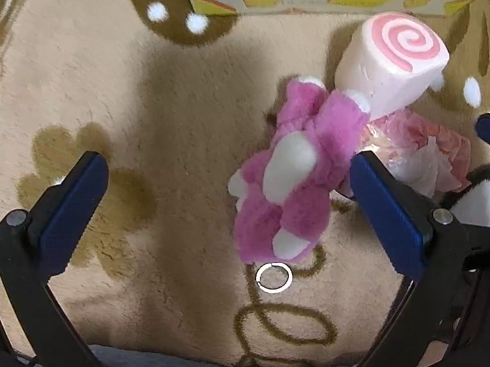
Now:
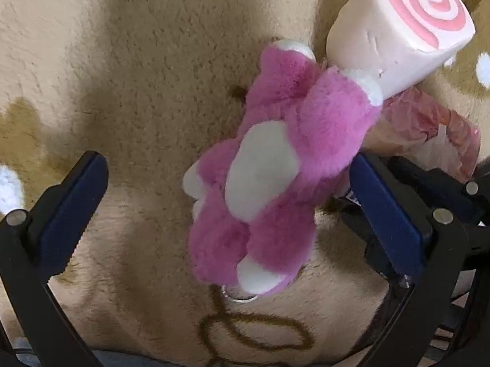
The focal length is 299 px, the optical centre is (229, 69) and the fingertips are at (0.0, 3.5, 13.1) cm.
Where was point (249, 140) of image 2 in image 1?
[280, 147]
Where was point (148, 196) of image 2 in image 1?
[199, 199]
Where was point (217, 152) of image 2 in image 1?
[255, 159]
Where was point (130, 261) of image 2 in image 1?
[180, 255]
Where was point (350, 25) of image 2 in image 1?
[349, 62]
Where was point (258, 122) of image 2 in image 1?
[286, 134]
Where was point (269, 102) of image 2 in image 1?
[293, 119]
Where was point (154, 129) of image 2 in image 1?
[204, 147]
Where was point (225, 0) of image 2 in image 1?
[258, 49]
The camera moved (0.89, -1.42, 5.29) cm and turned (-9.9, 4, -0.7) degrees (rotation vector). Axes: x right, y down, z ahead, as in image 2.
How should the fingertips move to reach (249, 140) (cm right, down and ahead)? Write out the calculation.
In image 1: (280, 147)
Lens distortion: small
With the camera's turn undone = (280, 147) rotated by (9.9, -4, 0.7) degrees = (257, 94)
Shift in y = 94 - 140 = -46 px
Pixels from centre = 94 - 69 = 25 px
Depth = (focal length * move down - pixels from centre * move ahead) / shift = (299 * (-1.42) - 25 * 5.29) / (-46) = (-424.58 - 132.25) / (-46) = -556.83 / (-46) = 12.1 cm
Right of the camera = (x - centre x) * depth / focal length = (249 - 229) * 12.1 / 299 = 0.8 cm
Down from the camera = (y - centre y) * depth / focal length = (140 - 69) * 12.1 / 299 = 2.9 cm
From the fingertips = (right, down, depth) - fingertips = (0.8, 2.9, 12.1) - (0.0, 3.5, 13.1) = (0.8, -0.6, -1.0) cm
If I closed now, would that point be between the fingertips? yes
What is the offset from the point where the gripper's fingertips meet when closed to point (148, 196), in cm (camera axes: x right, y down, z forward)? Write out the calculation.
In image 1: (199, 199)
Lens distortion: significant, but it mostly cancels in the depth
With the camera's turn undone = (199, 199) rotated by (9.9, -4, 0.7) degrees = (179, 142)
Shift in y = 142 - 196 = -54 px
Pixels from centre = 142 - 69 = 73 px
Depth = (focal length * move down - pixels from centre * move ahead) / shift = (299 * (-1.42) - 73 * 5.29) / (-54) = (-424.58 - 386.17) / (-54) = -810.75 / (-54) = 15.0 cm
Right of the camera ≈ -4.5 cm
Down from the camera ≈ 7.0 cm
From the fingertips = (right, down, depth) - fingertips = (-4.5, 7.0, 15.0) - (0.0, 3.5, 13.1) = (-4.5, 3.5, 1.9) cm
If I closed now, would that point be between the fingertips? no
